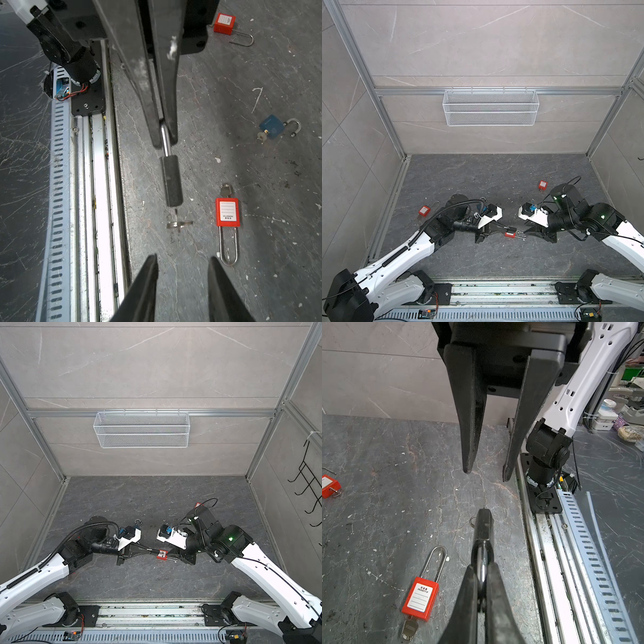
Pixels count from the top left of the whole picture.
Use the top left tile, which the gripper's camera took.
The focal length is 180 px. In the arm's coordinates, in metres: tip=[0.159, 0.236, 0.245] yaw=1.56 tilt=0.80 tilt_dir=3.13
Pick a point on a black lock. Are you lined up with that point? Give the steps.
Black lock: pixel (172, 181)
Spot straight below the gripper: (179, 238)
Error right in the picture ≈ -0.004 m
Error up in the picture ≈ 0.040 m
Picture right, in the arm's axes = (cos(yaw), sin(yaw)) = (cos(1.56), sin(1.56)) = (0.011, 1.000)
Picture up, in the arm's axes = (-sin(yaw), cos(yaw)) = (-1.000, 0.011)
Move = error right * picture right + error up * picture up = -0.004 * (0.011, 1.000) + 0.040 * (-1.000, 0.011) = (-0.040, -0.004) m
New position = tip + move = (0.159, 0.236) + (-0.040, -0.004) = (0.119, 0.232) m
Length of the move = sqrt((-0.040)^2 + (-0.004)^2) = 0.040 m
Lined up (within 0.02 m)? 0.040 >= 0.02, so no
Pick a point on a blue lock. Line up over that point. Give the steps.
Blue lock: pixel (271, 129)
Spot straight below the gripper: (179, 238)
Error right in the picture ≈ 0.186 m
Error up in the picture ≈ 0.189 m
Picture right, in the arm's axes = (cos(yaw), sin(yaw)) = (cos(1.56), sin(1.56)) = (0.011, 1.000)
Picture up, in the arm's axes = (-sin(yaw), cos(yaw)) = (-1.000, 0.011)
Move = error right * picture right + error up * picture up = 0.186 * (0.011, 1.000) + 0.189 * (-1.000, 0.011) = (-0.187, 0.188) m
New position = tip + move = (0.159, 0.236) + (-0.187, 0.188) = (-0.028, 0.424) m
Length of the move = sqrt((-0.187)^2 + 0.188^2) = 0.265 m
Already lined up (within 0.02 m)? 0.265 >= 0.02, so no
